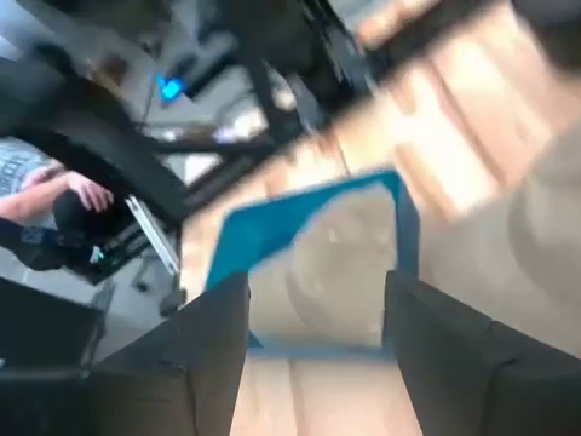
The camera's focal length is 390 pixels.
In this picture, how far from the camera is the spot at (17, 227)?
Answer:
27.8 inches or so.
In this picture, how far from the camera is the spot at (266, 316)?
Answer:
15.3 inches or so.
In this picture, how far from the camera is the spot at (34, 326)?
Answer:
85.4 inches or so.
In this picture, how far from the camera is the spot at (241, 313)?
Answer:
3.4 inches or so.
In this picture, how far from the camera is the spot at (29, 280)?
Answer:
94.4 inches or so.
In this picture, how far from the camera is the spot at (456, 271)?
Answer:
13.0 inches or so.
